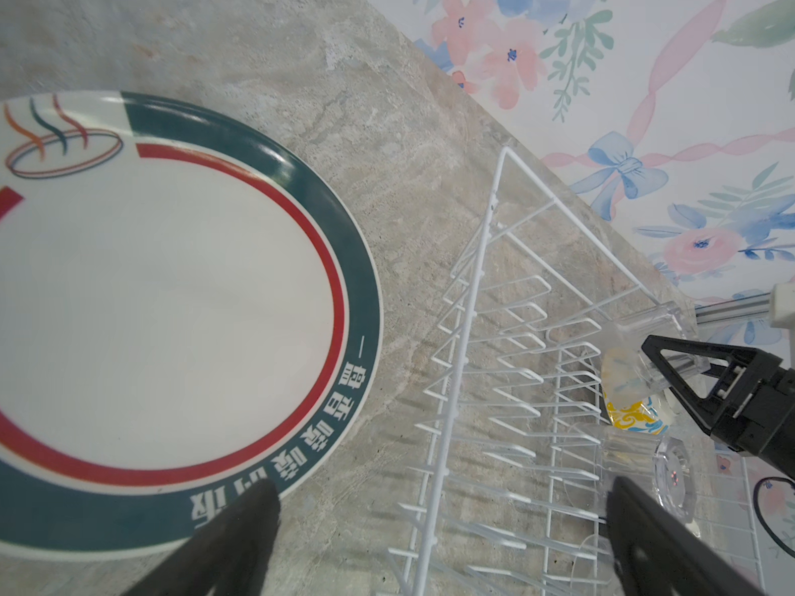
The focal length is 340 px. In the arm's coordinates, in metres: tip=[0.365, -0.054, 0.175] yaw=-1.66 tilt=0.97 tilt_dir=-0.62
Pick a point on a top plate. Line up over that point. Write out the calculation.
Top plate: pixel (150, 315)
Going straight down, the gripper lands at: (313, 464)
Offset right in the picture ≈ -0.084 m
Offset up in the picture ≈ 0.071 m
Picture right, in the arm's axes = (cos(yaw), sin(yaw)) = (cos(-1.66), sin(-1.66)) = (-0.089, -0.996)
Picture up, in the arm's axes = (-sin(yaw), cos(yaw)) = (0.996, -0.089)
Move = offset right · picture right + offset up · picture up = -0.084 · (-0.089, -0.996) + 0.071 · (0.996, -0.089) = (0.078, 0.077) m
Goal = tip + move = (0.365, -0.054) + (0.078, 0.077) = (0.443, 0.023) m
Length of the move = √(0.078² + 0.077²) = 0.110 m
Lined up before the move (within 0.02 m)? 0.110 ≥ 0.02, so no
